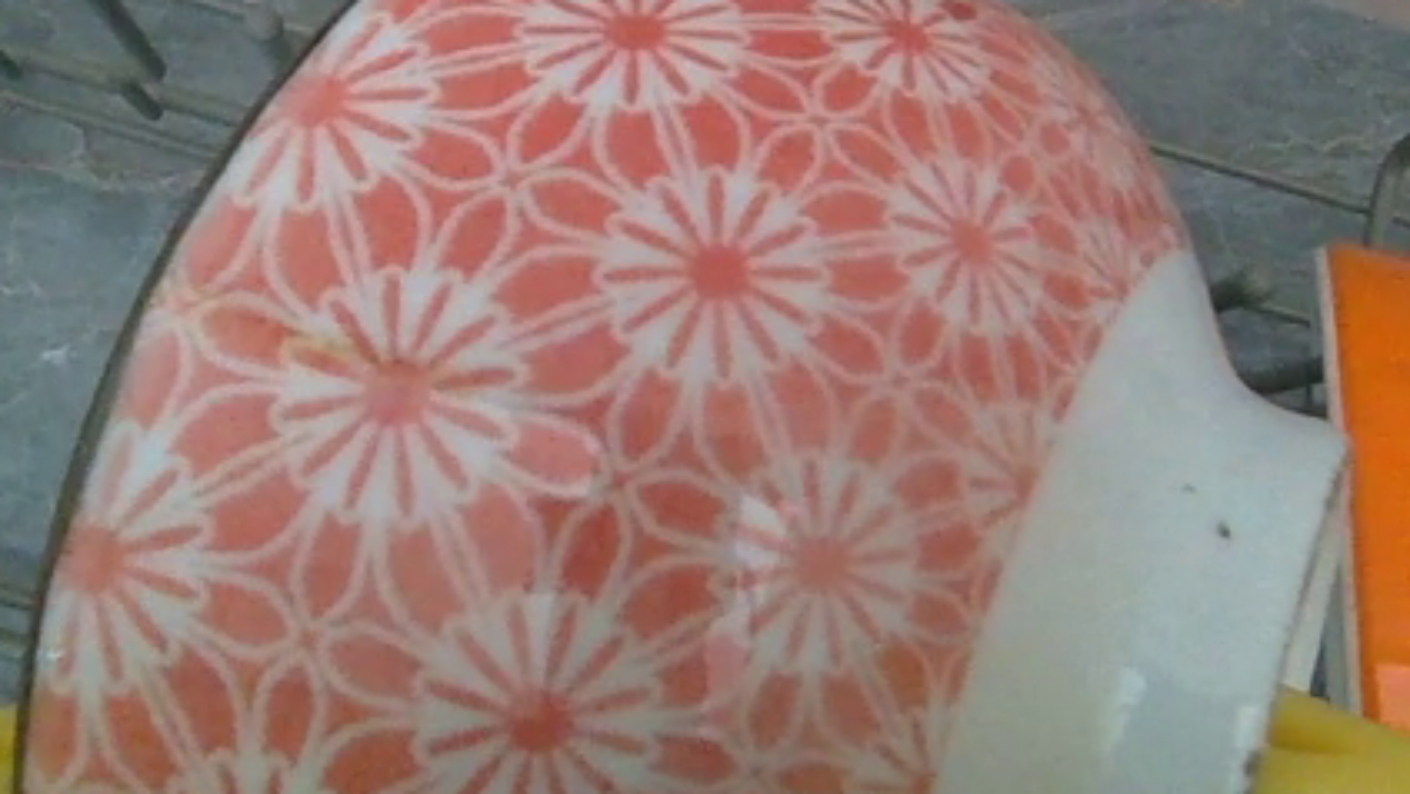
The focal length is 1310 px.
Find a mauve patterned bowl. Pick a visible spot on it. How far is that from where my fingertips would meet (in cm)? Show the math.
Where the fingertips would meet: at (662, 749), depth ≈ 9.3 cm
Mauve patterned bowl: at (691, 562), depth ≈ 6.6 cm
Forward = object depth - fingertip depth = 6.6 - 9.3 = -2.7 cm
Right of the fingertips ≈ 0.1 cm
Down from the fingertips ≈ -2.0 cm
Distance = sqrt(forward^2 + right^2 + down^2) = sqrt((-2.7)^2 + 0.1^2 + (-2.0)^2) = 3.4 cm
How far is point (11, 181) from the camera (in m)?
0.28
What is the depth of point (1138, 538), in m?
0.07
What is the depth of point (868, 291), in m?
0.07
